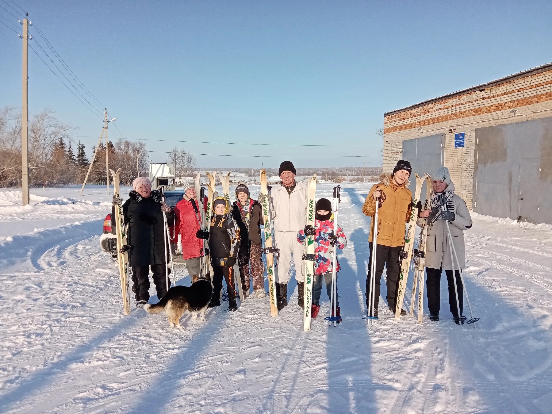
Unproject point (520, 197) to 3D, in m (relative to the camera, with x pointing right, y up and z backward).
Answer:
(8.58, 0.33, -11.59)

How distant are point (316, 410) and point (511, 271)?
575 centimetres

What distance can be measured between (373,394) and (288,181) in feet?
8.62

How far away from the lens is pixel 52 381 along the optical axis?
9.62 feet

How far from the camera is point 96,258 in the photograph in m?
7.50

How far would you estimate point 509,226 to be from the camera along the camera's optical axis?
447 inches

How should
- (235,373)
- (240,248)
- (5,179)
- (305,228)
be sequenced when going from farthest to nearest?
(5,179)
(240,248)
(305,228)
(235,373)

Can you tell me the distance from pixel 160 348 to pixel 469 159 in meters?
14.5

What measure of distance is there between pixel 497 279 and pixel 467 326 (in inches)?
97.8

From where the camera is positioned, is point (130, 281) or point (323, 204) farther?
point (130, 281)

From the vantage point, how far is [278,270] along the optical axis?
14.9ft

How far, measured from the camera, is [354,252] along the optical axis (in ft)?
28.3

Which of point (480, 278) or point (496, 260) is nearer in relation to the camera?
point (480, 278)

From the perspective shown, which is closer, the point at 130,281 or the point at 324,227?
the point at 324,227

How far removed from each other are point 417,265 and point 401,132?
15925 millimetres

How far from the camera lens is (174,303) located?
13.1 feet

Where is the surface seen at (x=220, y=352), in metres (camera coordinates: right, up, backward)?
(-0.59, -1.53, -3.49)

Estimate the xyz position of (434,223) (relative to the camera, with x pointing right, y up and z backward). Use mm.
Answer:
(2019, -208, -4215)

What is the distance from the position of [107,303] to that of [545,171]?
13022mm

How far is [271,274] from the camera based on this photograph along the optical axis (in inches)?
177

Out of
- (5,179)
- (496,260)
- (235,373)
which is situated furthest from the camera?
(5,179)

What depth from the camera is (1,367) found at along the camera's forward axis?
3.11m

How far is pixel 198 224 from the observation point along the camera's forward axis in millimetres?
4887
